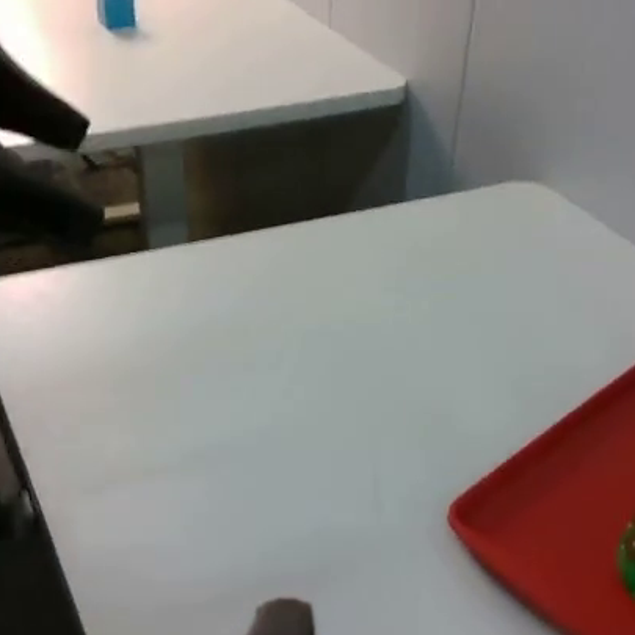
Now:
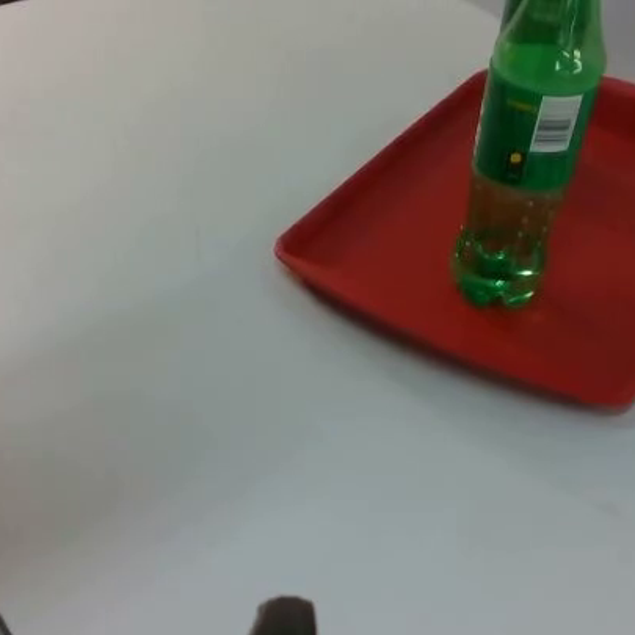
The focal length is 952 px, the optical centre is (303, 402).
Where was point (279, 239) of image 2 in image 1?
[452, 504]
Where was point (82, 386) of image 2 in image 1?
hidden
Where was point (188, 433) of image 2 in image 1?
out of view
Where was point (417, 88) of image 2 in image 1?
[600, 352]
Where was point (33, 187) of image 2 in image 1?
[239, 418]
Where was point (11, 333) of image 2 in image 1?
[204, 565]
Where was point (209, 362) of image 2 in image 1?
[374, 623]
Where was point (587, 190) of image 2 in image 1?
out of view
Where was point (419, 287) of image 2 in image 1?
[582, 571]
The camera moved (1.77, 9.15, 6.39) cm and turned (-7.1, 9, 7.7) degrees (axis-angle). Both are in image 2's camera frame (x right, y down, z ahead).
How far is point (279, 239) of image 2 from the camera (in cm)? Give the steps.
Match in image 1: (452, 504)
Lens distortion: small
Corrected for the turn = (452, 504) rotated by (7.1, -9, -7.7) degrees = (305, 375)
Disparity in y = 375 - 239 = 136 px
Pixels from centre = 375 - 402 = -27 px
Depth = (focal length * move down - pixels from centre * move ahead) / disparity = (952 * 9.15 - (-27) * 6.39) / 136 = (8710.8 - (-172.53)) / 136 = 8883.33 / 136 = 65.3 cm
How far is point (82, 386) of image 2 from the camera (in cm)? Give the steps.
Match in image 1: hidden, so can't triangulate
Depth by eye ~ 56.7 cm
